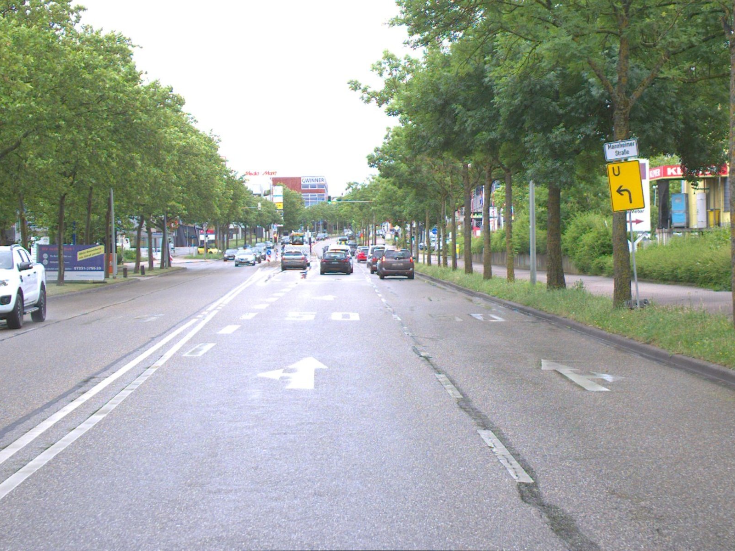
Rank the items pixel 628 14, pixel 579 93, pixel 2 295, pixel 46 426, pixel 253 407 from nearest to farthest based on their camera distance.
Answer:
pixel 46 426
pixel 253 407
pixel 628 14
pixel 2 295
pixel 579 93

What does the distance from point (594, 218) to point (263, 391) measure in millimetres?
58009

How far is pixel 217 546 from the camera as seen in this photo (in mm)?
8158

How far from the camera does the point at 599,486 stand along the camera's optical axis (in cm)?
1042

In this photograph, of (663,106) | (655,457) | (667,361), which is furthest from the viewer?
(663,106)

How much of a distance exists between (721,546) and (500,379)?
34.5 ft

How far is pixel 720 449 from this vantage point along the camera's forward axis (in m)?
12.3

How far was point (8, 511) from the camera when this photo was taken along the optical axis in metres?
9.18

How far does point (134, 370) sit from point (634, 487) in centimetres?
1022

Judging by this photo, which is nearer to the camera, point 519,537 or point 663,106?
point 519,537

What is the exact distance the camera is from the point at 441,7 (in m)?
29.1

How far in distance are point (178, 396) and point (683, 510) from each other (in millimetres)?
7764

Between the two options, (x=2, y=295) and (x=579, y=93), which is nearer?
(x=2, y=295)

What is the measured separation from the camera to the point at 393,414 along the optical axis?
48.4 feet

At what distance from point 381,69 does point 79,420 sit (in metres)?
54.8

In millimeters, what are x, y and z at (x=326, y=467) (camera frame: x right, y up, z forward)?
(-290, -1350, 11148)

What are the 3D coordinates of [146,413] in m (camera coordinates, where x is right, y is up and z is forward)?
(-2.07, -1.29, 14.75)

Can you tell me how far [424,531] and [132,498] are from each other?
6.57 ft

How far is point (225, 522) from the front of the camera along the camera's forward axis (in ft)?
29.1

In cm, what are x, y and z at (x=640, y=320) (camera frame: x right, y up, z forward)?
(471, -77, 2721)

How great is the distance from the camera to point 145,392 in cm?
1675

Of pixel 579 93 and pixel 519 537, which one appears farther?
pixel 579 93

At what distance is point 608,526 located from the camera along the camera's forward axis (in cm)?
880
